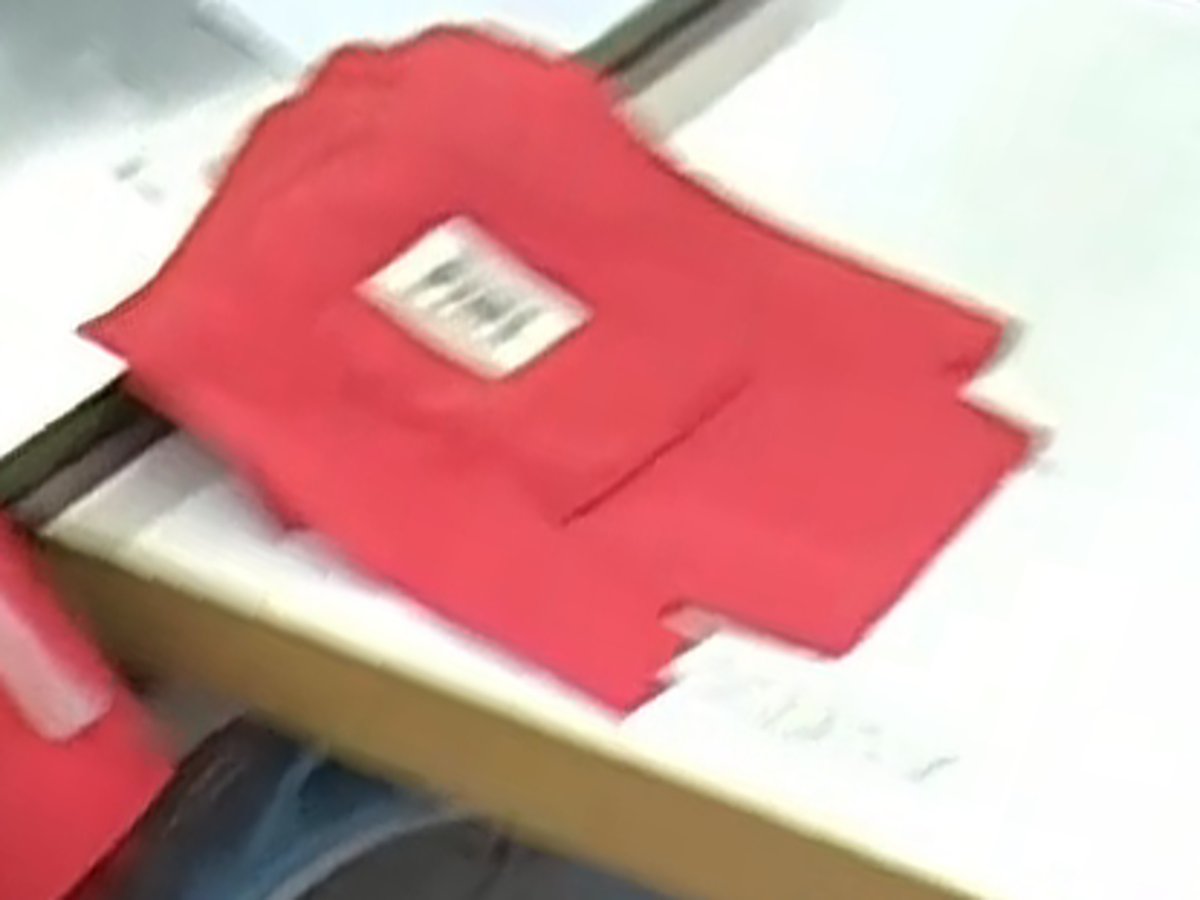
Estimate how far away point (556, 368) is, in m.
0.62
